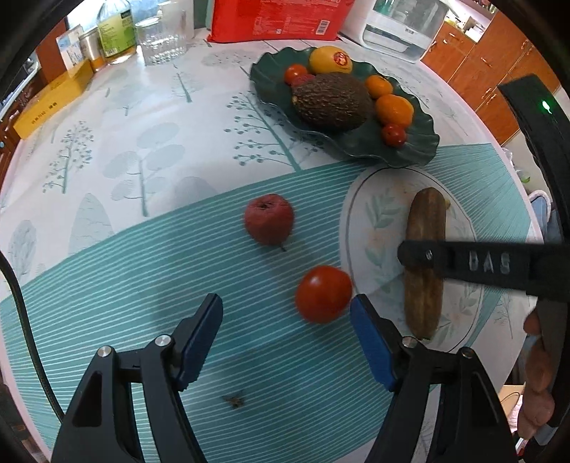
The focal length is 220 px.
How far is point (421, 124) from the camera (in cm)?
22.2
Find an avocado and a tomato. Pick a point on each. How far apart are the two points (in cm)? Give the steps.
Avocado: at (333, 102), depth ≈ 14.9 cm
Tomato: at (323, 293), depth ≈ 12.0 cm
Difference across the image ≈ 14.4 cm
Depth difference = 14.9 - 12.0 = 2.9 cm
Distance = √(difference across the image² + depth difference²) = √(14.4² + 2.9²) = 14.7 cm
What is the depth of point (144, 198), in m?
0.148
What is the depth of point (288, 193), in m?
0.168
